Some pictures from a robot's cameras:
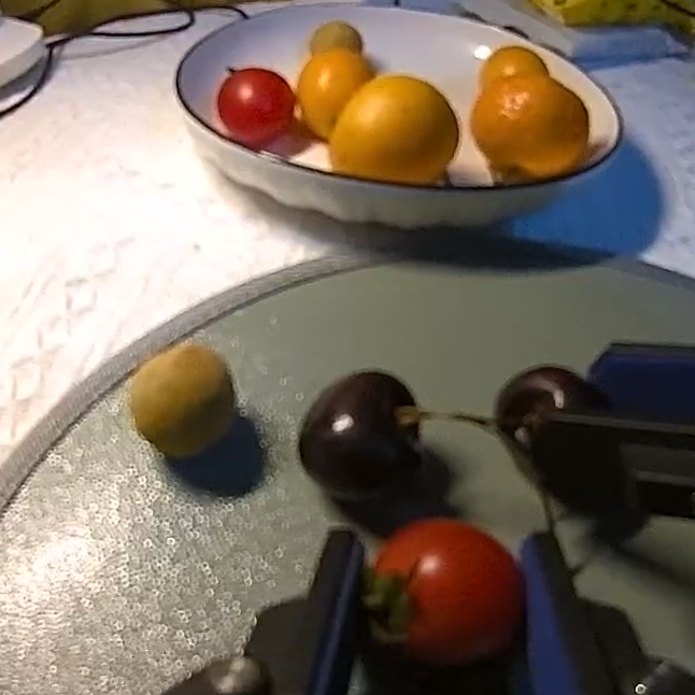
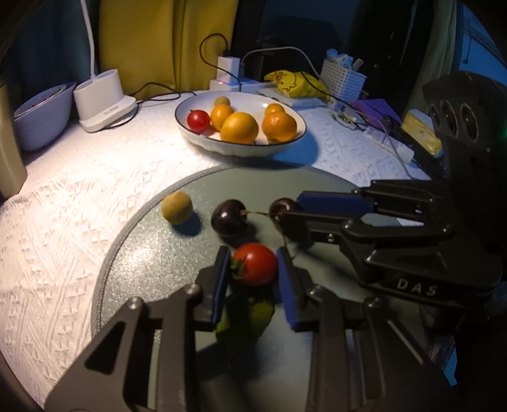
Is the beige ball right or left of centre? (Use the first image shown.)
left

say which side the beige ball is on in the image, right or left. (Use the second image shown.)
left

